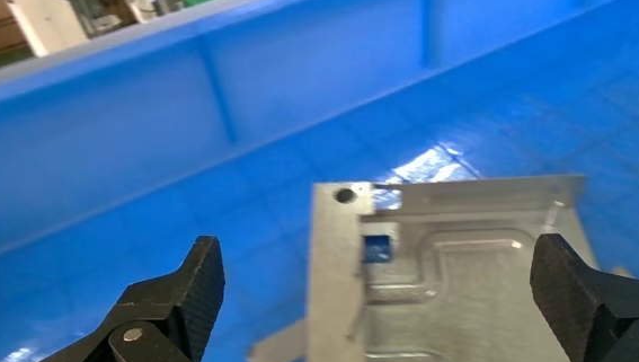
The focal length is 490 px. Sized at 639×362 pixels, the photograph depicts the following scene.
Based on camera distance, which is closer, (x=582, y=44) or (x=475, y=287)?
(x=475, y=287)

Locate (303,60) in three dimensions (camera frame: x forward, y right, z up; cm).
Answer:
(25.8, -0.8, 6.2)

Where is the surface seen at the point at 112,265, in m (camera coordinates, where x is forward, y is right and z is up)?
(0.229, -0.096, -0.039)

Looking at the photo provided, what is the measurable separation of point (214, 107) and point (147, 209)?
0.062 m

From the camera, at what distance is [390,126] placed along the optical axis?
275 millimetres

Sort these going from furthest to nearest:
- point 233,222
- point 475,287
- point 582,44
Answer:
point 582,44
point 233,222
point 475,287

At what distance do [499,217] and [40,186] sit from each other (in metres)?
0.210

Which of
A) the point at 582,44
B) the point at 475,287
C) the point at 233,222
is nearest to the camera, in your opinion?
the point at 475,287

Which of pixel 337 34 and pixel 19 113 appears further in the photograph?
pixel 337 34

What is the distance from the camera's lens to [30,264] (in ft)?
0.773

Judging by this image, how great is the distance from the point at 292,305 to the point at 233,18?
0.430 feet

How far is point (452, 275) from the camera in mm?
194

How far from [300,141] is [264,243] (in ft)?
0.235

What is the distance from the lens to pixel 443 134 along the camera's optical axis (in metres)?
0.265

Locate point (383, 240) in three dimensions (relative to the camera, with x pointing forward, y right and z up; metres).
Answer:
(0.203, 0.027, -0.025)

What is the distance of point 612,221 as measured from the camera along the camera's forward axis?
20.7 centimetres

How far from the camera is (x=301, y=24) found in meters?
0.247

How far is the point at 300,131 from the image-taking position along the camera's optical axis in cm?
28.1

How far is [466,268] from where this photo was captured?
0.196m

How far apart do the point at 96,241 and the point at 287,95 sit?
121 mm

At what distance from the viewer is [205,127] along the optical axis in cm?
25.5

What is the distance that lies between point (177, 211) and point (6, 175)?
0.075 meters
